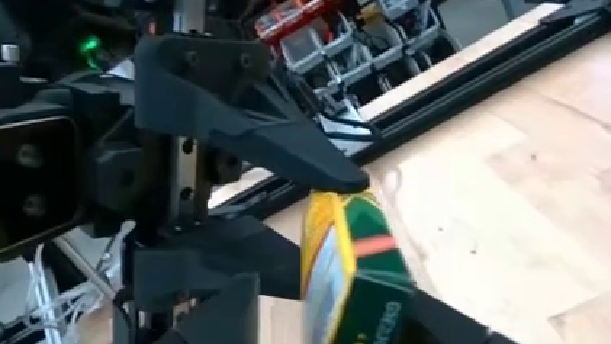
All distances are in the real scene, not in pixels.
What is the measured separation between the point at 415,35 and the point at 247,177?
1.645m

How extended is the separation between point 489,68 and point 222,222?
1.546ft

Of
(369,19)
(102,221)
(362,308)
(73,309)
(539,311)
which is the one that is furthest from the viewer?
(369,19)

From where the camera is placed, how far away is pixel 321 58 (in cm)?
213.1

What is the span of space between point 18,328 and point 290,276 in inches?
26.80

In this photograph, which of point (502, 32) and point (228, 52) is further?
point (502, 32)

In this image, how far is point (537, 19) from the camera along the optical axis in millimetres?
623

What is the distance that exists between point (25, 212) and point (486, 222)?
333 millimetres

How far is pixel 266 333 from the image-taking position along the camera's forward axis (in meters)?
0.400

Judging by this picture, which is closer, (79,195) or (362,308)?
(362,308)

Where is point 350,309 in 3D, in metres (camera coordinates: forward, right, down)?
(0.079, 0.008, 0.024)

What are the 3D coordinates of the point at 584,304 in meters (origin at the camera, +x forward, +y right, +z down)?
(0.282, 0.163, 0.078)

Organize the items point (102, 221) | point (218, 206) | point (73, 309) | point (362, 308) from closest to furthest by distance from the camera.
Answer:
point (362, 308)
point (102, 221)
point (73, 309)
point (218, 206)

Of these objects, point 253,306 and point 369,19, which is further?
point 369,19

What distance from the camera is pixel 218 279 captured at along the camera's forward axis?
0.541 ft

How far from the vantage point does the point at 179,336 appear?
69 mm

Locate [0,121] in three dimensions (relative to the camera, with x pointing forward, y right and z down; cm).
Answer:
(14.2, -9.7, -1.6)

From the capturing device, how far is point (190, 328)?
7.2cm

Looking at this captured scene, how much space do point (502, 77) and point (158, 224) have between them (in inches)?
18.76

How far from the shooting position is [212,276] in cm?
16.5

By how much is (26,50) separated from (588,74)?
496 mm

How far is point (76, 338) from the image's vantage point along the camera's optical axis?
0.484 meters

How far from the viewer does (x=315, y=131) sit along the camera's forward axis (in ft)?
0.509
